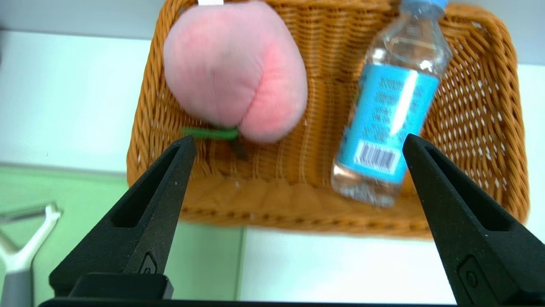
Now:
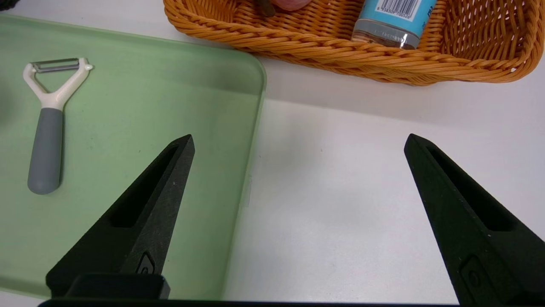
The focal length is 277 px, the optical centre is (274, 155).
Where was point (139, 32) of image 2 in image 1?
[109, 166]
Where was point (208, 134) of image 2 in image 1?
[191, 279]
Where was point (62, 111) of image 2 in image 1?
[30, 268]
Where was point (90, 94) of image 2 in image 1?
[62, 244]
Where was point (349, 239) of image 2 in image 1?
out of view
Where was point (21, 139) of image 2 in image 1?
out of view
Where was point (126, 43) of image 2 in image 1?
[96, 182]
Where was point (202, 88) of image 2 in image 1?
[181, 226]
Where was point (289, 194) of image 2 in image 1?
out of view
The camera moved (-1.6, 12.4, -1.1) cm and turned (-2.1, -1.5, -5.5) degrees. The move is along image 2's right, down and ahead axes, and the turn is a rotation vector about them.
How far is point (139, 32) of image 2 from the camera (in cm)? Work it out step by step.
In image 1: (109, 166)
Lens distortion: small
Without the rotation = (109, 166) rotated by (2.1, 1.5, 5.5) degrees = (119, 140)
Parallax in y = 140 - 32 = 108 px
Pixels from centre = 140 - 155 = -15 px
Depth = (focal length × move down - pixels from centre × move ahead) / parallax = (277 × 12.4 - (-15) × (-1.1)) / 108 = (3434.8 - 16.5) / 108 = 3418.3 / 108 = 31.7 cm
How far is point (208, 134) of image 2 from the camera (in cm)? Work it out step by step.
In image 1: (191, 279)
Lens distortion: small
Without the rotation = (191, 279) rotated by (2.1, 1.5, 5.5) degrees = (189, 258)
Parallax in y = 258 - 134 = 124 px
Pixels from centre = 258 - 155 = 103 px
Depth = (focal length × move down - pixels from centre × move ahead) / parallax = (277 × 12.4 - 103 × (-1.1)) / 124 = (3434.8 - (-113.3)) / 124 = 3548.1 / 124 = 28.6 cm
